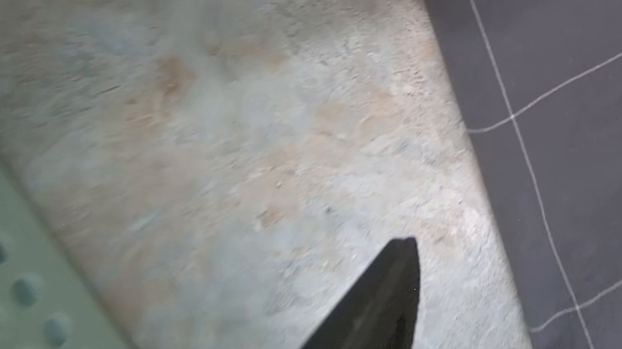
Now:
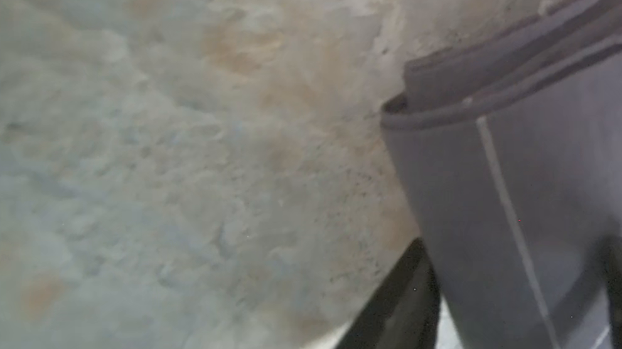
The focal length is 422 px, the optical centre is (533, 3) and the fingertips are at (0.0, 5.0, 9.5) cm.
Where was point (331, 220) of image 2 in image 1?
[395, 42]
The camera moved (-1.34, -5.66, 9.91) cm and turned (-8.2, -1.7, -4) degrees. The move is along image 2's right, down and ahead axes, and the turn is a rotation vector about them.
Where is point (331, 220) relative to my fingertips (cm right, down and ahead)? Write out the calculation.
Match in image 1: (395, 42)
Lens distortion: small
With the camera's turn undone = (395, 42) rotated by (8.2, 1.7, 4) degrees = (409, -28)
Disparity in y = -28 − 220 = -248 px
Pixels from centre = -28 − 3 = -31 px
Depth = (focal length × move down − pixels from centre × move ahead) / disparity = (422 × (-5.66) − (-31) × 9.91) / (-248) = (-2388.52 − (-307.21)) / (-248) = -2081.31 / (-248) = 8.4 cm
Right of the camera ≈ -4.0 cm
Down from the camera ≈ 4.1 cm
From the fingertips = (right, down, depth) − fingertips = (-4.0, 4.1, 8.4) − (0.0, 5.0, 9.5) = (-4.0, -0.9, -1.1) cm
Between the fingers? maybe
